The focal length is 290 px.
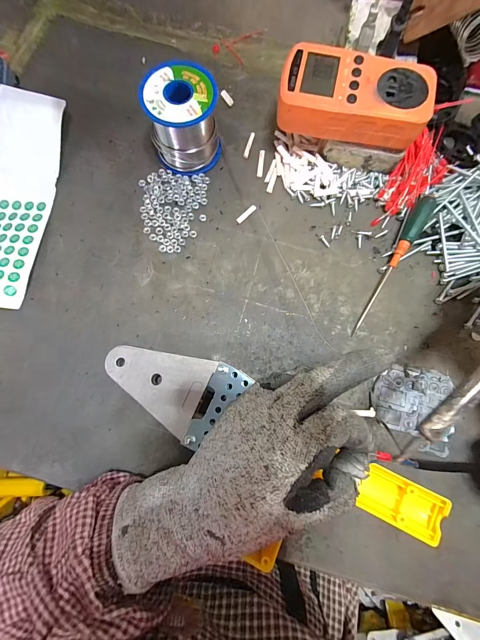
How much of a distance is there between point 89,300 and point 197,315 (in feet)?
0.34

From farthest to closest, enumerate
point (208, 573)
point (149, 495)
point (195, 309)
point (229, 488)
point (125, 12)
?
point (125, 12)
point (208, 573)
point (195, 309)
point (149, 495)
point (229, 488)

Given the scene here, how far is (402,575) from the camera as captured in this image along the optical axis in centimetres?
23.1

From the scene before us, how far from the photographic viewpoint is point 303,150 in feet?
0.97

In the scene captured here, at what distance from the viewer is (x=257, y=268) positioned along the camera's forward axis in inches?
11.15

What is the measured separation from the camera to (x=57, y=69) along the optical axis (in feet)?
1.07

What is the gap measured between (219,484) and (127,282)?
199mm

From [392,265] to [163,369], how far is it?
22.7cm

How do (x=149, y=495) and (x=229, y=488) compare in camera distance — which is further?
(x=149, y=495)

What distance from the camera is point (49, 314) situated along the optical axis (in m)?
0.27

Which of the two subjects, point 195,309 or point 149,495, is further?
point 195,309

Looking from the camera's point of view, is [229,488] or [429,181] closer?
[229,488]

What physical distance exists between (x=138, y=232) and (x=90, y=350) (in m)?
0.12

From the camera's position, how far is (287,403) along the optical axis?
0.16 meters

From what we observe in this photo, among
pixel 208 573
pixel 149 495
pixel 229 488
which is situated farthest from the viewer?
pixel 208 573

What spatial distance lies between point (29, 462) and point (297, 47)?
0.42 m

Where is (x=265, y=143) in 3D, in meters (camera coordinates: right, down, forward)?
(0.027, -0.185, 0.306)

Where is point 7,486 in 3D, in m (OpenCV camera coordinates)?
(-0.469, 0.336, 0.590)

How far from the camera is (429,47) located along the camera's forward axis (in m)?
0.30

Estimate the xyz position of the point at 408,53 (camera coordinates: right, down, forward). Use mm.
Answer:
(172, -272, 298)

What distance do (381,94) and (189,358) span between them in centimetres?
27.2

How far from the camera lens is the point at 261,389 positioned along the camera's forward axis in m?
0.19

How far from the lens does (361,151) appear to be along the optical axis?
0.28 meters
